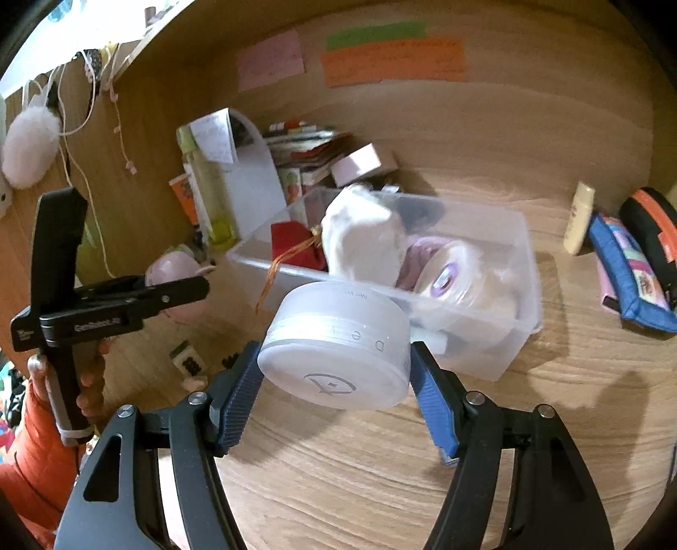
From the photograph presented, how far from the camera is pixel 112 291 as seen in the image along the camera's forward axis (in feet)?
0.566

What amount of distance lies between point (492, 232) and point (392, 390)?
0.755 feet

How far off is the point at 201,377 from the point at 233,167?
0.292m

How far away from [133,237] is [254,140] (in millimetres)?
267

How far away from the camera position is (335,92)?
0.320 metres

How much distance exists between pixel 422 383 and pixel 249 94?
50.9 centimetres

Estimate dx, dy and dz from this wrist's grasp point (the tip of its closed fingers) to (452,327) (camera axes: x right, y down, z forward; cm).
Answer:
(7.5, -0.8, 2.3)

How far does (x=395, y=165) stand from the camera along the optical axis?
34.8 cm

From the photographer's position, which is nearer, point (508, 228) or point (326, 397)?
point (326, 397)

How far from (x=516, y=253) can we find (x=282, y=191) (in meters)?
0.290

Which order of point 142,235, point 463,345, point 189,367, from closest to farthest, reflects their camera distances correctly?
point 463,345 → point 189,367 → point 142,235

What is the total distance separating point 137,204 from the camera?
336mm

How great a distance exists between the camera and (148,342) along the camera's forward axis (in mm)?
265

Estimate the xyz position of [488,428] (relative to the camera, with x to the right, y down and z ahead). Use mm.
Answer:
(44, 41, 56)

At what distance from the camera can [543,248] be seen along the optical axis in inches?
10.78

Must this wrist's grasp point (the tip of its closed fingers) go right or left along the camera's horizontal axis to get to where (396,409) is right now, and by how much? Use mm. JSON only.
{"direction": "right", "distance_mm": 45}

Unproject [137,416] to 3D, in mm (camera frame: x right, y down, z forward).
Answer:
(-63, 43, 58)

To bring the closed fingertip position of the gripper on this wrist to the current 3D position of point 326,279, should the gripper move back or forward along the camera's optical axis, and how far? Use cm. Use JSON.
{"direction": "forward", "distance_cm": 5.1}

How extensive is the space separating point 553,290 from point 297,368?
29.0 cm

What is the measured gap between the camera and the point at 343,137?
13.82 inches

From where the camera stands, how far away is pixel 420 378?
9.3cm

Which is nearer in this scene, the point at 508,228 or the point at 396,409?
the point at 396,409

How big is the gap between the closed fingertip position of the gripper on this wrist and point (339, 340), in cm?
4.9

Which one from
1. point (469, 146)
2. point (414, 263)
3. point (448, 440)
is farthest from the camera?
point (469, 146)

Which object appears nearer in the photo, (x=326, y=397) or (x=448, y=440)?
(x=448, y=440)

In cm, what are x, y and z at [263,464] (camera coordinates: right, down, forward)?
(-5.0, 13.1, 15.0)

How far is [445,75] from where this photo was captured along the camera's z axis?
23.8 cm
